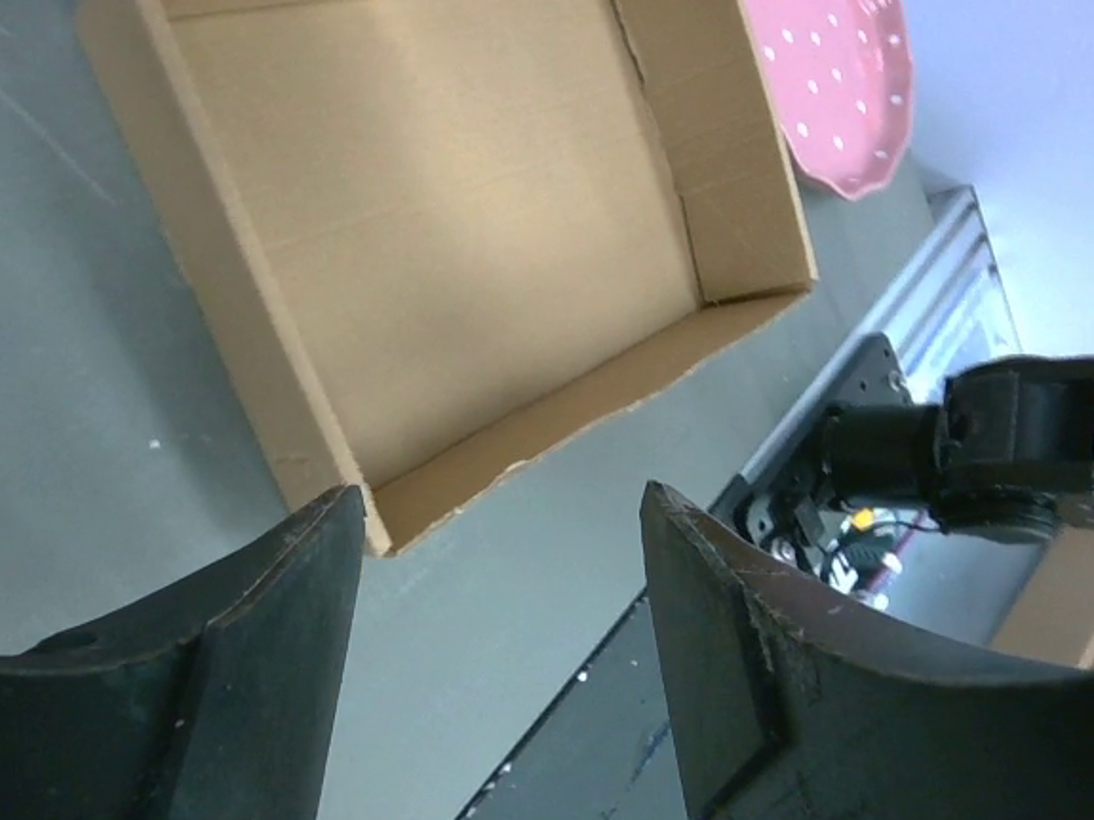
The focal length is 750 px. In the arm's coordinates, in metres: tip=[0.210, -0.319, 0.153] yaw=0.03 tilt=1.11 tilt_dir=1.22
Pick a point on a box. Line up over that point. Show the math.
Box: pixel (474, 193)
Spot straight below the gripper: (268, 499)
Error right in the image ≈ 0.082 m
Error up in the image ≈ 0.129 m
Image right, in the arm's axes = (cos(yaw), sin(yaw)) = (cos(0.03), sin(0.03)) = (1.000, 0.030)
Image up, in the arm's axes = (-sin(yaw), cos(yaw)) = (-0.030, 1.000)
Move = error right × image right + error up × image up = 0.082 × (1.000, 0.030) + 0.129 × (-0.030, 1.000) = (0.078, 0.131) m
New position = tip + move = (0.210, -0.319) + (0.078, 0.131) = (0.288, -0.188) m
Length of the move = √(0.078² + 0.131²) = 0.152 m
Lined up before moving (within 0.02 m)? 0.152 ≥ 0.02, so no
